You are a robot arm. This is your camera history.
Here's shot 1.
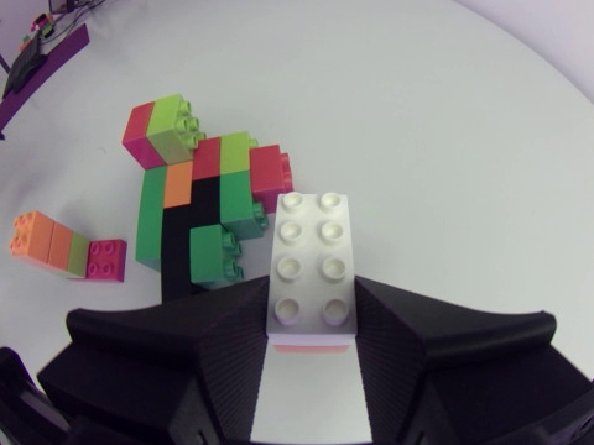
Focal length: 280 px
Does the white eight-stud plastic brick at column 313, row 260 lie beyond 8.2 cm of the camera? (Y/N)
Y
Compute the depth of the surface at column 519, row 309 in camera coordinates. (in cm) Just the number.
14.4
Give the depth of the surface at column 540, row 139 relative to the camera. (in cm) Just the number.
19.2
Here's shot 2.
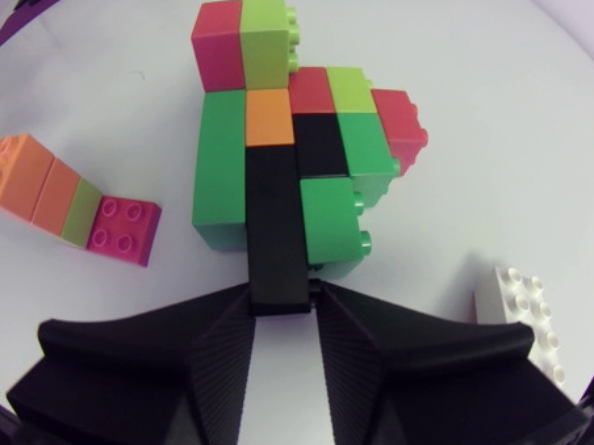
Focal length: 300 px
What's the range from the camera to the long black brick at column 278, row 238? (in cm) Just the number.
11.2
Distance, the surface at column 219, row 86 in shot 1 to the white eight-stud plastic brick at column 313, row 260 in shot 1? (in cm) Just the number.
21.3
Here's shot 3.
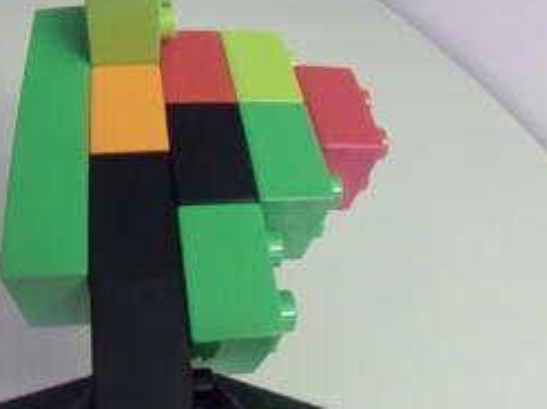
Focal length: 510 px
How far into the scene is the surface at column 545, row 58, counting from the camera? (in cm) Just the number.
47.5
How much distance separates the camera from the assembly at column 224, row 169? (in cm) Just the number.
12.7
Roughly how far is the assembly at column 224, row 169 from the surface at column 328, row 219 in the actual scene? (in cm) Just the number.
18.8
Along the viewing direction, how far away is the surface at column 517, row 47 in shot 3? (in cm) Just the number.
49.7
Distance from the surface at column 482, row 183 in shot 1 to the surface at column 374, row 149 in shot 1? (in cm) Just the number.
9.1
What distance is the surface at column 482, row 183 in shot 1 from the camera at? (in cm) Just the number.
18.1
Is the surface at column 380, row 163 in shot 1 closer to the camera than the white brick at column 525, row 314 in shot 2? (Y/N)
N
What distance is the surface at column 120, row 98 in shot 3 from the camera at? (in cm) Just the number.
13.1
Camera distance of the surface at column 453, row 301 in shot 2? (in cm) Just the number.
12.6
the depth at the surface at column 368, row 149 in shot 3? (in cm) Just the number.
14.3
